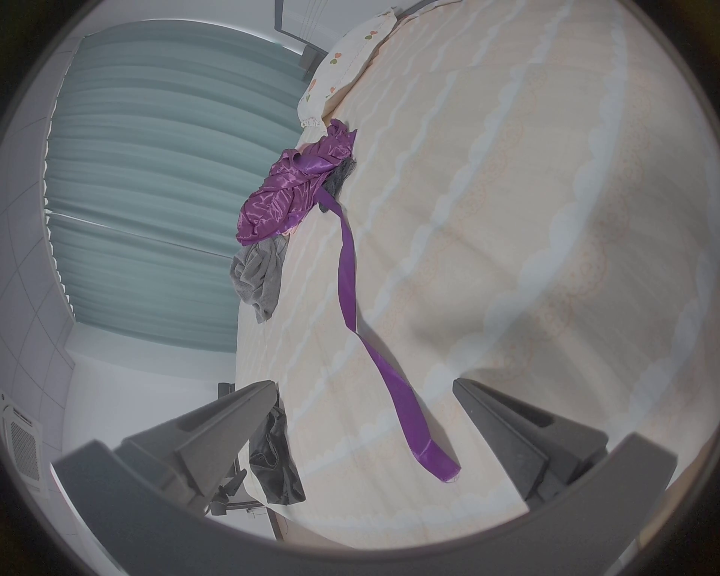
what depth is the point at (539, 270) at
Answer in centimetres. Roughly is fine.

7 centimetres

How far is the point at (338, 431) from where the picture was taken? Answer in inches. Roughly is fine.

7 inches

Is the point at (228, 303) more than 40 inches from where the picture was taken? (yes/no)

Yes

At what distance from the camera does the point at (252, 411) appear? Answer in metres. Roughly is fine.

0.07 metres

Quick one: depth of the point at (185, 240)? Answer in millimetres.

1290 millimetres

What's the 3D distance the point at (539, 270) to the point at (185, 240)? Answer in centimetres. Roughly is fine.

203 centimetres

